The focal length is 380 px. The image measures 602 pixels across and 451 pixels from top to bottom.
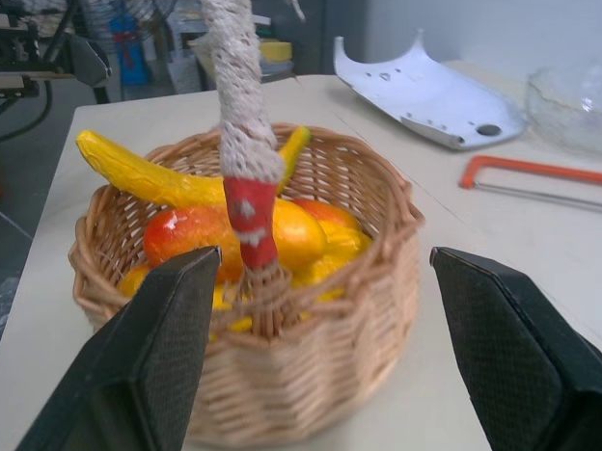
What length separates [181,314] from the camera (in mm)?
72

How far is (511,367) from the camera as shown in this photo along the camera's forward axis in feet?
0.218

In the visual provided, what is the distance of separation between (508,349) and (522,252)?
0.296 metres

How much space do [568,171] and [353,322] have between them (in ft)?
1.287

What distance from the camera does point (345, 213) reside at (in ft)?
0.930

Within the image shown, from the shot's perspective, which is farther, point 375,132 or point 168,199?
point 375,132

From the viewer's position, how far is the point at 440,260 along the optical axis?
0.101 meters

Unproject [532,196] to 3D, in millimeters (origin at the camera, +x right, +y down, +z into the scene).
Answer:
(233, -30, 383)

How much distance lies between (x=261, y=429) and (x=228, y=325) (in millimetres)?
75

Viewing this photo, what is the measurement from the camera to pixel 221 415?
172mm

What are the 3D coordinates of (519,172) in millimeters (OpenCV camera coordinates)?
(242, -59, 422)

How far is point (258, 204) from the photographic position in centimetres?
11.6

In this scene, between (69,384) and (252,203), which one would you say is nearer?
(69,384)

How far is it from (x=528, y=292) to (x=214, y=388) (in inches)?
5.13

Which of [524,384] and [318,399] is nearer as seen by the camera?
[524,384]

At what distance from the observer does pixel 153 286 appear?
0.072m

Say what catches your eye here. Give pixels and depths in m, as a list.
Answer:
- banana (147, 175): 0.229 m

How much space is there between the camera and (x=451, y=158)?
0.456 meters
